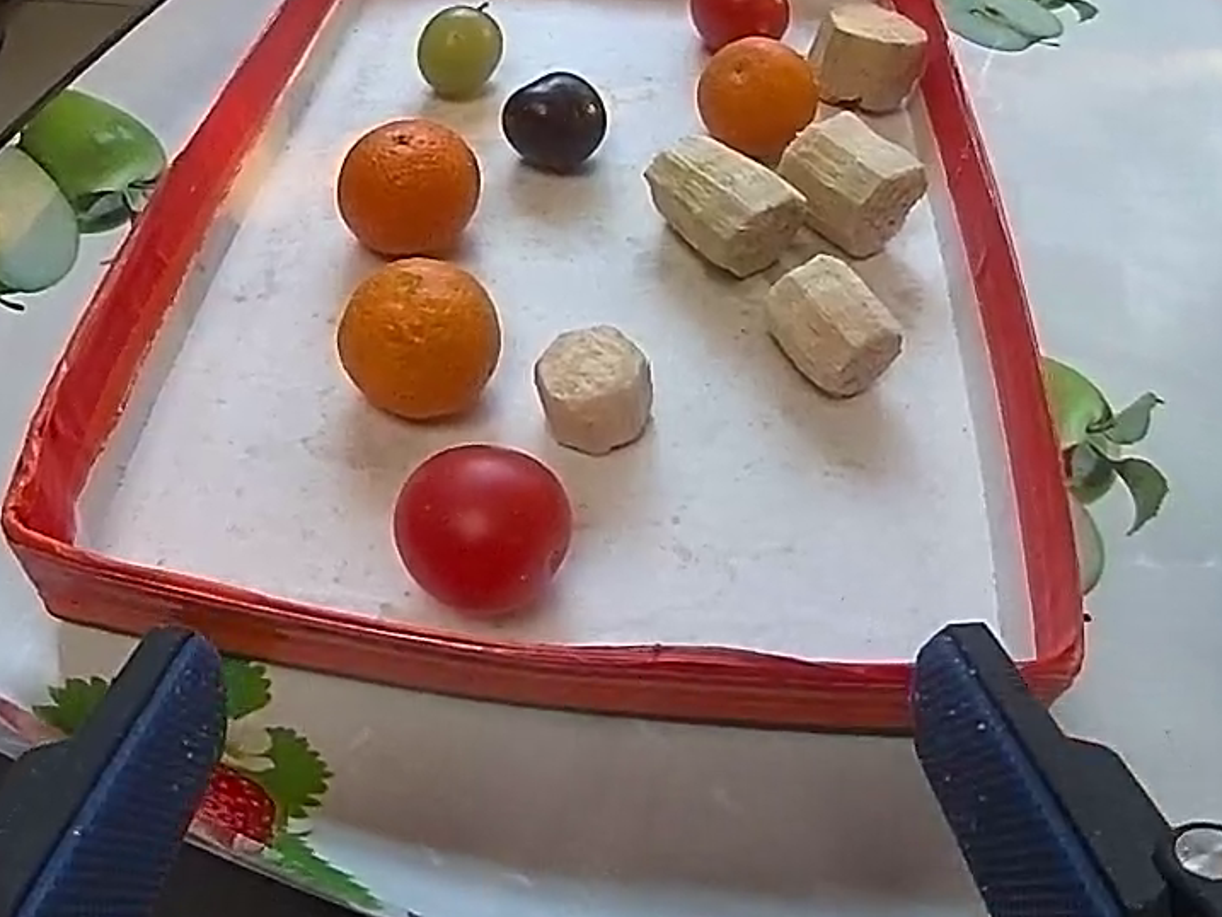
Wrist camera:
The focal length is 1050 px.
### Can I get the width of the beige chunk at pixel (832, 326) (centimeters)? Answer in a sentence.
I'd estimate 3.1 centimeters.

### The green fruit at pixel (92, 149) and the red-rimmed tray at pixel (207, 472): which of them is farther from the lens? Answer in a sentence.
The green fruit is more distant.

